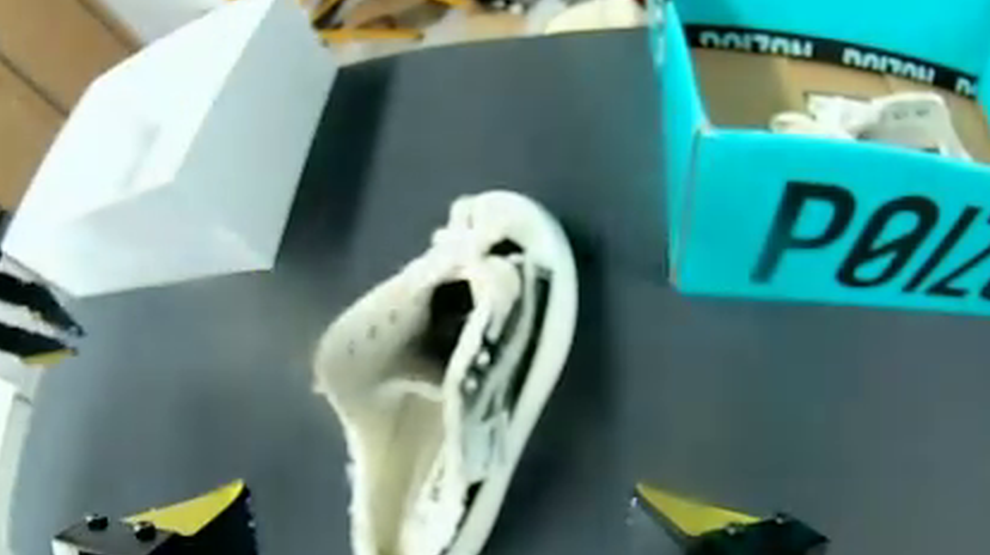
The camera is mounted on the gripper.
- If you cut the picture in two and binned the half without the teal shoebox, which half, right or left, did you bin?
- Left.
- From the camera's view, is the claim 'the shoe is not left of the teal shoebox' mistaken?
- Yes.
